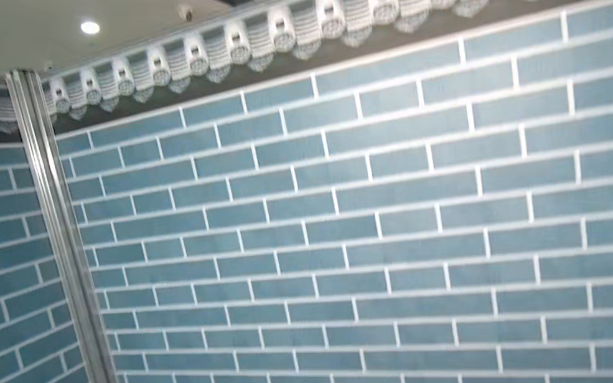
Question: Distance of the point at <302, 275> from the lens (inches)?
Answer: I'd estimate 27.0 inches.

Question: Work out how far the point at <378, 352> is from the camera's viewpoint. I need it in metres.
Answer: The point at <378, 352> sits about 0.646 metres away.

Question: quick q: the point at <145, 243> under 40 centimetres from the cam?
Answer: No.

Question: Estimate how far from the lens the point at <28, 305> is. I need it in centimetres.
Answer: The camera is 84.5 centimetres from the point at <28, 305>.

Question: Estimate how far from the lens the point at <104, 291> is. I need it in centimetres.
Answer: The point at <104, 291> sits about 89.8 centimetres away.

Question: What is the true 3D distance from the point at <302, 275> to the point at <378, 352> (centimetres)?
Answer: Roughly 16.6 centimetres in a straight line.

